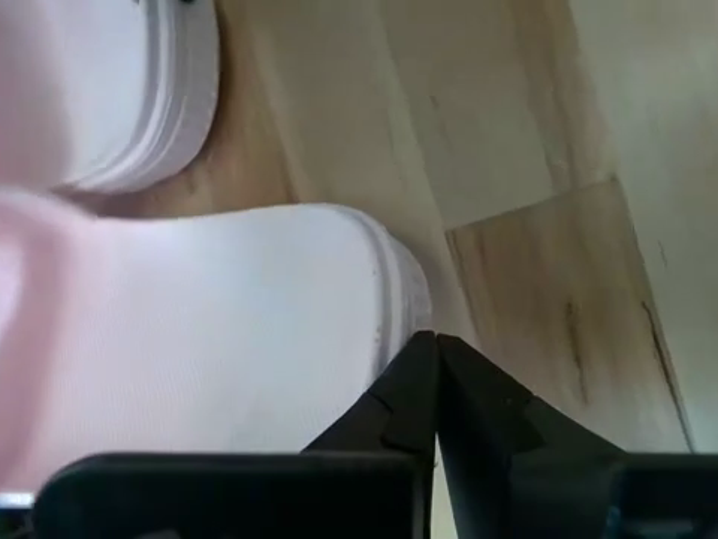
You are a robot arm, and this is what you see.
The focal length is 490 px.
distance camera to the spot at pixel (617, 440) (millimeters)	110
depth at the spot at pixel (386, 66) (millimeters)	130
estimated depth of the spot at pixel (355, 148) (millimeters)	141
